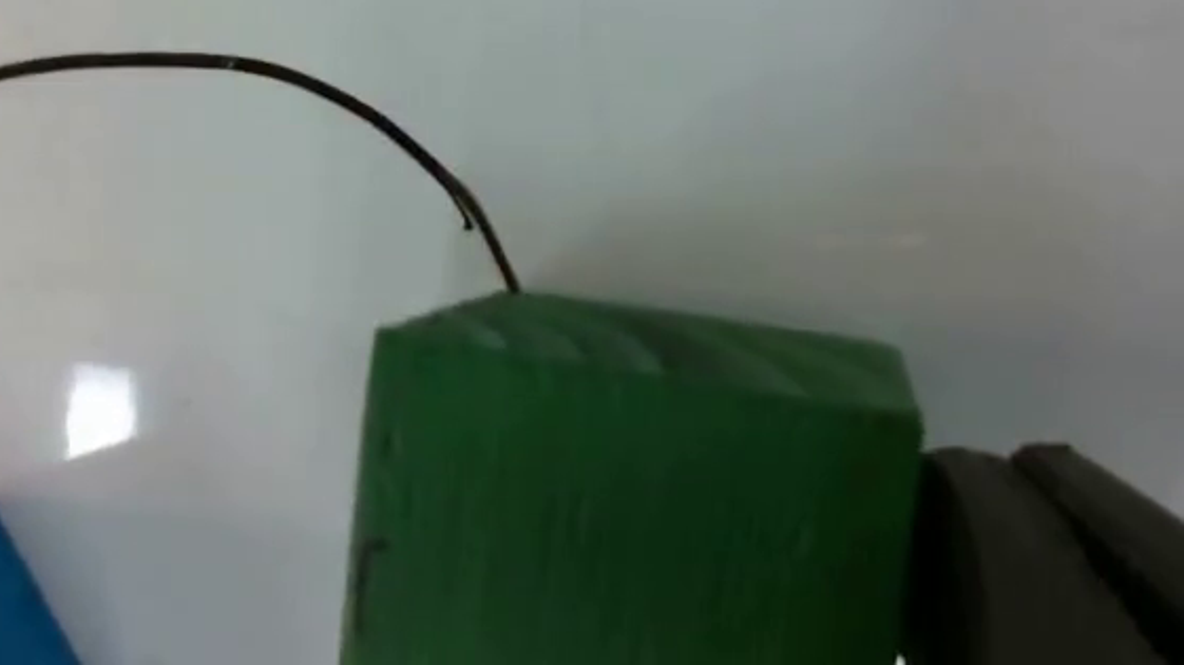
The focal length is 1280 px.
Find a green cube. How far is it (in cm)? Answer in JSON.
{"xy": [600, 484], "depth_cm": 11.1}
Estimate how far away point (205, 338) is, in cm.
17.7
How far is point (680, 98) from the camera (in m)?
0.16
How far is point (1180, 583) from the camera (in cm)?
9.2
